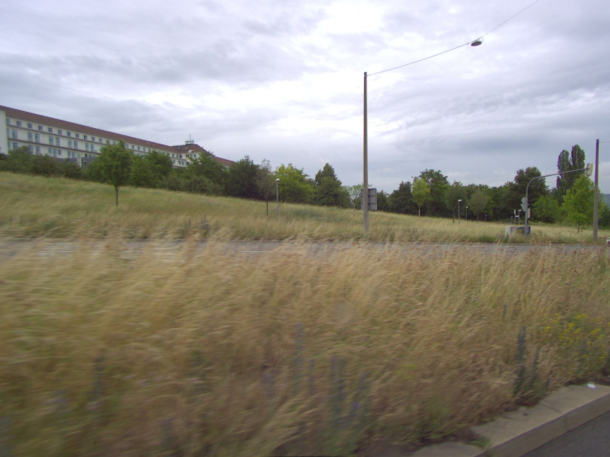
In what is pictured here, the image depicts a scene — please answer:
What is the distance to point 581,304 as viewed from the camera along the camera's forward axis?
4985mm

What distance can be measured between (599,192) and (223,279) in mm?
56857

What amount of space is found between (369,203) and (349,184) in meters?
16.5

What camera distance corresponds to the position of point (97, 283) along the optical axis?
3.60 metres

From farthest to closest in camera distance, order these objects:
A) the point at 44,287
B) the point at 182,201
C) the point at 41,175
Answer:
the point at 41,175, the point at 182,201, the point at 44,287

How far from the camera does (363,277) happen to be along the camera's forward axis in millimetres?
5068

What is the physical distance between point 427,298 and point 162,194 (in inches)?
1632

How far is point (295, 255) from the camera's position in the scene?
16.1 ft

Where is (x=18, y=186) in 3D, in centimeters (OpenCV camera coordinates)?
(-2436, -346, 3222)

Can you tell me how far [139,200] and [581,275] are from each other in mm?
34023

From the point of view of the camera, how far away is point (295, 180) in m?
71.9

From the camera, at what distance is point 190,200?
38.2 meters

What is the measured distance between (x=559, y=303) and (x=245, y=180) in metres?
69.7

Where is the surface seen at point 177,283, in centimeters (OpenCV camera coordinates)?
(-114, 47, 337)

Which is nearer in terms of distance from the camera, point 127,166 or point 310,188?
point 127,166

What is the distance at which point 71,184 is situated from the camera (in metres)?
37.1

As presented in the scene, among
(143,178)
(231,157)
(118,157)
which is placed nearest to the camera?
(118,157)

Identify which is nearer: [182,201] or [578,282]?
[578,282]

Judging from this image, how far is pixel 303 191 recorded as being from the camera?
248ft

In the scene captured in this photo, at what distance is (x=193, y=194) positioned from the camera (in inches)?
1769

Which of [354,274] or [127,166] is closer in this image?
[354,274]

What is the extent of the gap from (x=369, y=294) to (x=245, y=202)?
137 ft

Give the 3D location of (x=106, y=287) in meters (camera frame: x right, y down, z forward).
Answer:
(-2.20, 0.63, 4.19)
